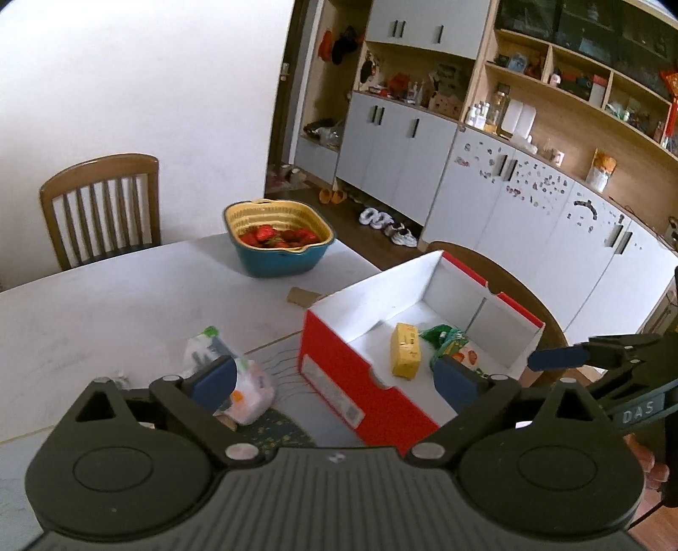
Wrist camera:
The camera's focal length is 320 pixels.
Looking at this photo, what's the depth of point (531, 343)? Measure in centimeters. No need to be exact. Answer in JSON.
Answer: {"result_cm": 40}
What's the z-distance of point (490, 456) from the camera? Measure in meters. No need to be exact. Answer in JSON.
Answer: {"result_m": 0.05}
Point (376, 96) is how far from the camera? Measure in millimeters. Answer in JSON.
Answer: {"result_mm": 2182}
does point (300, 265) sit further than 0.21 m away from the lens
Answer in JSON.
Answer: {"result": true}
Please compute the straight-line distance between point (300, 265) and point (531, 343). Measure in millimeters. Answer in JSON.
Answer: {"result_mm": 388}
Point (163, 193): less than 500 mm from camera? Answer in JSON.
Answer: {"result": false}
